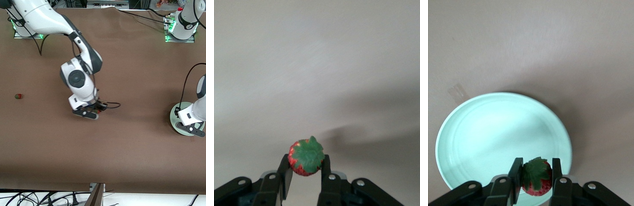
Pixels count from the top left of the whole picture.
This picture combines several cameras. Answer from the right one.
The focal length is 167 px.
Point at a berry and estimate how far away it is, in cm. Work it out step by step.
Pixel: (535, 176)
Edge pixels: (536, 157), (536, 195)
Apparent size = 195 - 157 = 38 px
Real size: about 3.1 cm
Distance = focal length * real size / apparent size = 167 * 3.1 / 38 = 13.6 cm
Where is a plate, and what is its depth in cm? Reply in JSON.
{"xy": [485, 137], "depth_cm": 25.9}
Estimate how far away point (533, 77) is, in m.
0.25
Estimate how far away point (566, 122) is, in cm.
26.4
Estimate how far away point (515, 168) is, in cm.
13.8
